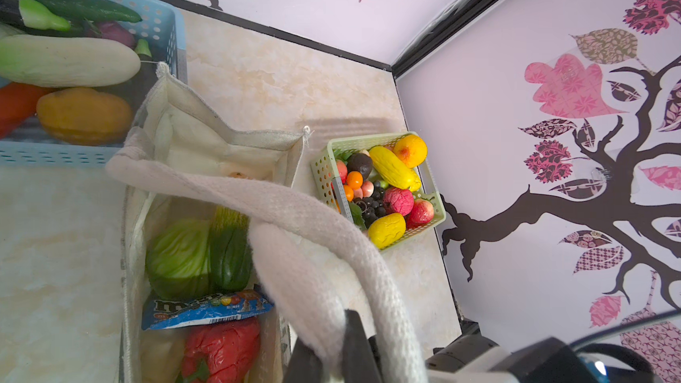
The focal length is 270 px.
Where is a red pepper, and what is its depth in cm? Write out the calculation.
Position in the image: (221, 345)
Edge pixels: (182, 366), (257, 354)
Size in pixels = √((257 - 182)² + (366 - 354)²) = 76 px
Real size ≈ 7.6 cm
Distance from the camera = focal length · real size / size in pixels = 270 · 7.6 / 76 = 27.0 cm
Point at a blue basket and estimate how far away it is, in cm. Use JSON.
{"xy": [27, 147], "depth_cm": 25.8}
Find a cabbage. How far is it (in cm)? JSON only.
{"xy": [178, 250], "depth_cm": 30.0}
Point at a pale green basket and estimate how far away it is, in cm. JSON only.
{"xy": [329, 186], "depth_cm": 48.8}
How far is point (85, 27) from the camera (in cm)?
33.1
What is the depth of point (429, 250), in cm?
68.4
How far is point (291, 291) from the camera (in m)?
0.083
